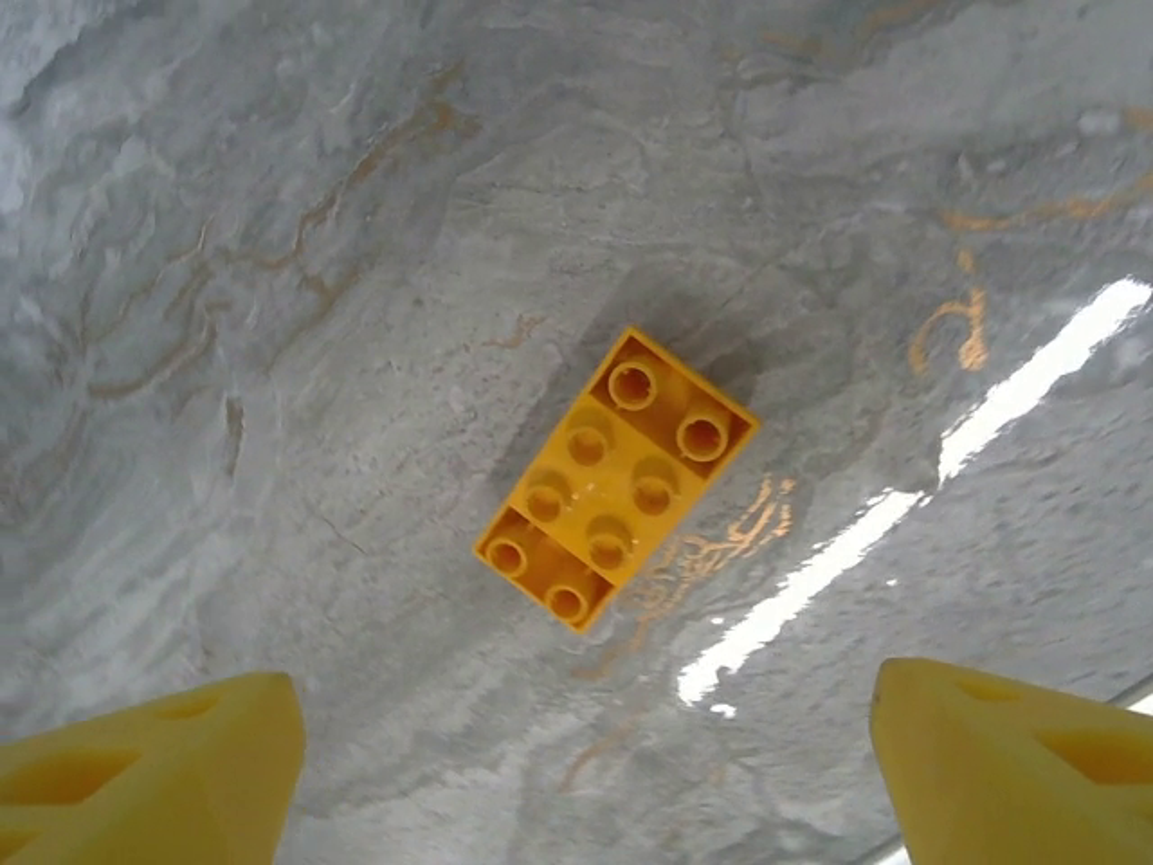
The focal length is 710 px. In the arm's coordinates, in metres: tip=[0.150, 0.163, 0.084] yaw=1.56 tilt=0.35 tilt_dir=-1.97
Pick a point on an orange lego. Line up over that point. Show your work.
Orange lego: pixel (651, 433)
Spot straight below the gripper: (671, 527)
Offset right in the image: about -0.004 m
Offset up in the image: about 0.020 m
Image right, in the arm's axes = (cos(yaw), sin(yaw)) = (cos(1.56), sin(1.56)) = (0.011, 1.000)
Image up, in the arm's axes = (-sin(yaw), cos(yaw)) = (-1.000, 0.011)
Move = offset right * image right + offset up * image up = -0.004 * (0.011, 1.000) + 0.020 * (-1.000, 0.011) = (-0.020, -0.004) m
Goal = tip + move = (0.150, 0.163) + (-0.020, -0.004) = (0.130, 0.159) m
Length of the move = sqrt((-0.020)^2 + (-0.004)^2) = 0.02040 m
Already lined up (within 0.02 m)? 0.02040 >= 0.02, so no
